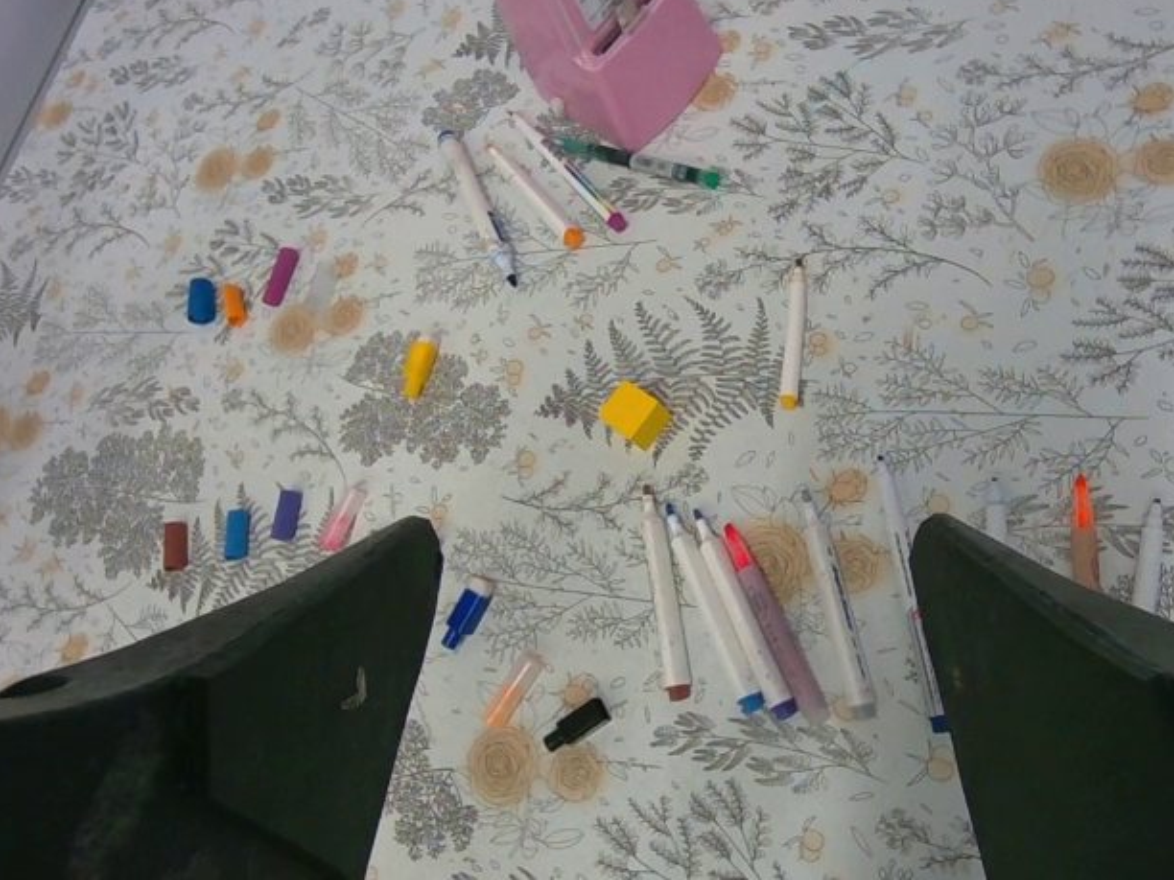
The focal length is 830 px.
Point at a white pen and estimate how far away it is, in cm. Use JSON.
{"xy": [831, 583], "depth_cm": 39.8}
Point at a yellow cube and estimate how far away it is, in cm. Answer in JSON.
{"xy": [633, 415], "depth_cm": 44.1}
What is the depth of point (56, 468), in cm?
59.1
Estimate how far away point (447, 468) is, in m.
0.494
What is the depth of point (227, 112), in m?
0.662
